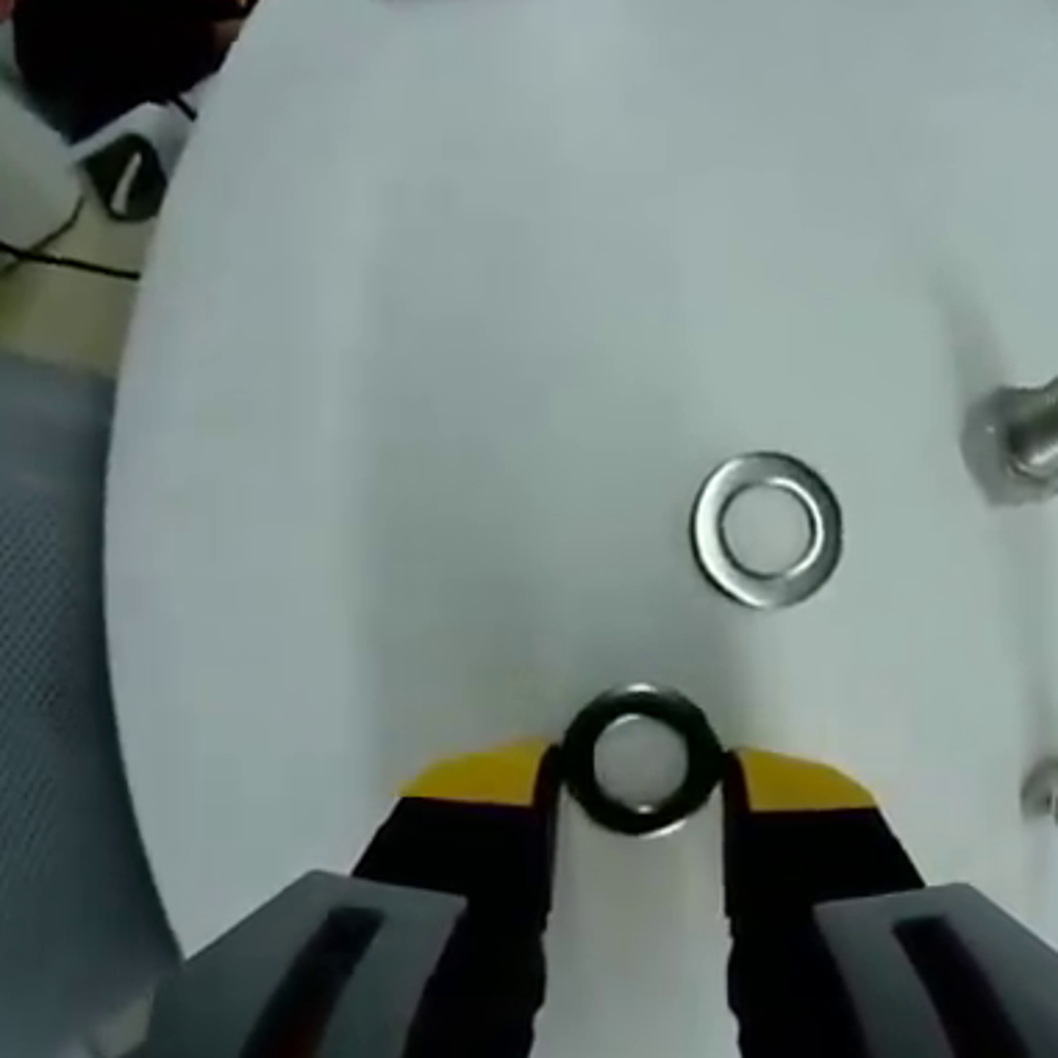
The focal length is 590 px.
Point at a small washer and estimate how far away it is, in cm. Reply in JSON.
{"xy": [740, 473], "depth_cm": 13.2}
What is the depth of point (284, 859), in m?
0.114
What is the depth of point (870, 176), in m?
0.153
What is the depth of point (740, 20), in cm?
17.3
